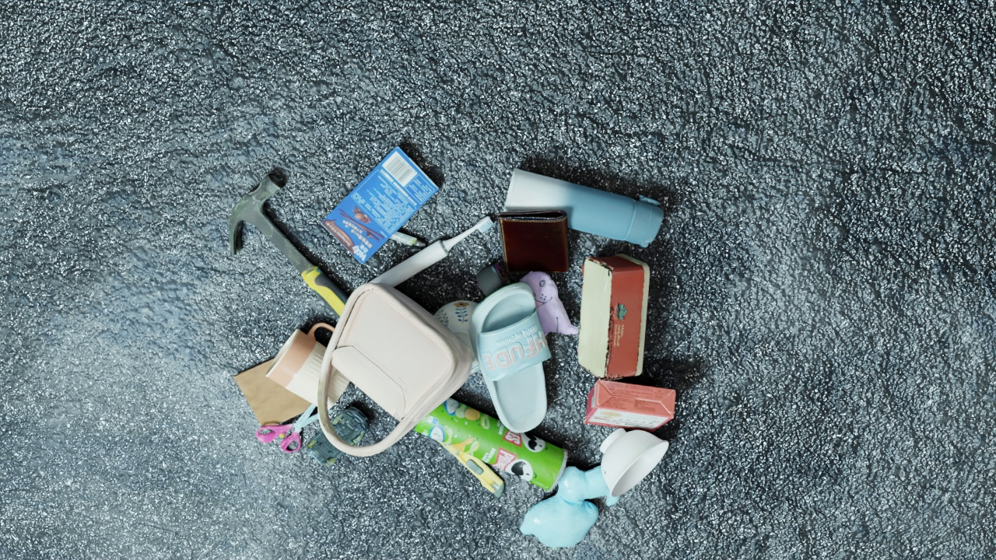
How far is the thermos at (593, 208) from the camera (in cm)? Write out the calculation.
Edge pixels: (508, 188), (660, 226)
Real size across the line of sight ≈ 22.1 cm
Size in the image = √((660 - 508)² + (226 - 188)²) = 157 px
Focal length ≈ 710 px
Distance from the camera = focal length × real size / size in the image = 710 × 22.1 / 157 = 99.9 cm
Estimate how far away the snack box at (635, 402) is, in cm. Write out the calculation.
Edge pixels: (586, 402), (674, 412)
Real size across the line of sight ≈ 13.1 cm
Size in the image = √((674 - 586)² + (412 - 402)²) = 89 px
Distance from the camera = focal length × real size / size in the image = 710 × 13.1 / 89 = 104.5 cm
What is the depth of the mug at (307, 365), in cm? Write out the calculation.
Edge pixels: (332, 326), (292, 393)
Real size across the line of sight ≈ 11.8 cm
Size in the image = √((332 - 292)² + (393 - 326)²) = 78 px
Distance from the camera = focal length × real size / size in the image = 710 × 11.8 / 78 = 107.4 cm
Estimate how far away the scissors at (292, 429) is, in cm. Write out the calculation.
Edge pixels: (259, 440), (318, 415)
Real size across the line of sight ≈ 10.3 cm
Size in the image = √((318 - 259)² + (440 - 415)²) = 64 px
Distance from the camera = focal length × real size / size in the image = 710 × 10.3 / 64 = 114.3 cm
